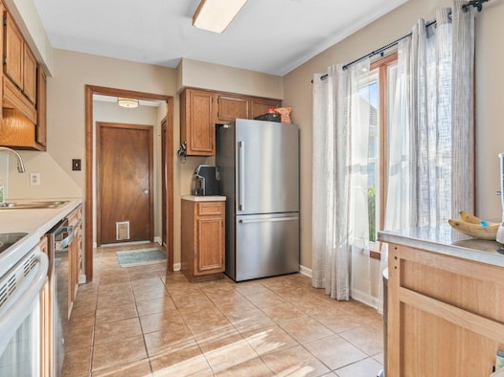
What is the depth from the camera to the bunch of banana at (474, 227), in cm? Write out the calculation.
Edge pixels: (448, 219), (496, 236)
True size across the view ≈ 18.8 cm
Size in pixels = √((496 - 448)² + (236 - 219)²) = 51 px
Focal length ≈ 300 px
Depth = focal length × true size / size in pixels = 300 × 18.8 / 51 = 110.6 cm
